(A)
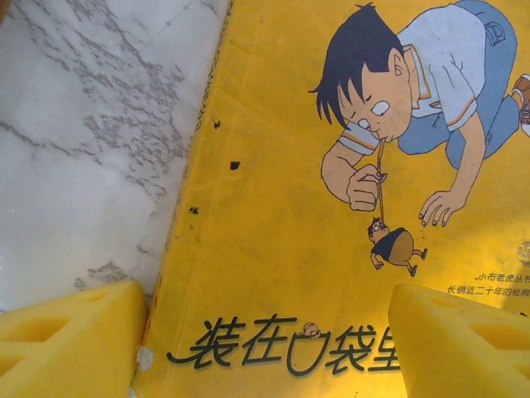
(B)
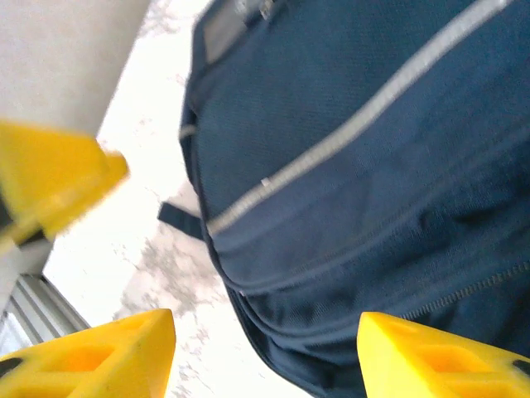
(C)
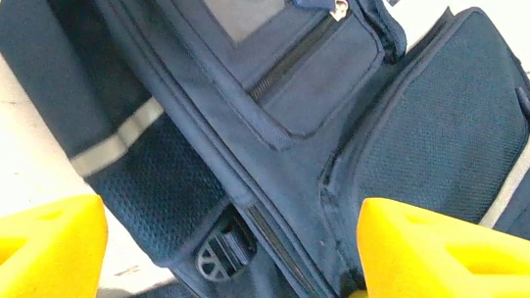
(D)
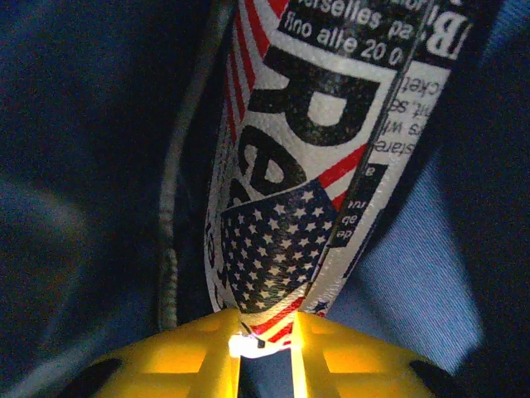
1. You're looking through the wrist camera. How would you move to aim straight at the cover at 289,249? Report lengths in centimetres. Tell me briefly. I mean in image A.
Move 0.7 centimeters to the right and 1.4 centimeters up to align with the cover at 289,249.
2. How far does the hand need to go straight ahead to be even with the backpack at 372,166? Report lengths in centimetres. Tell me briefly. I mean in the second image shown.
7.8 centimeters along the approach axis.
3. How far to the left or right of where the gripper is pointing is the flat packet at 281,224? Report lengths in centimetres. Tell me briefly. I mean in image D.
0.4 centimeters to the right to line up with the flat packet at 281,224.
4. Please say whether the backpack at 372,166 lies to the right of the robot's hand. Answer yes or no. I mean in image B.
yes
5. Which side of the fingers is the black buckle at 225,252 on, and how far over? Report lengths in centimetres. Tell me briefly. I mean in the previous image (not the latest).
Roughly 0.4 centimeters to the left.
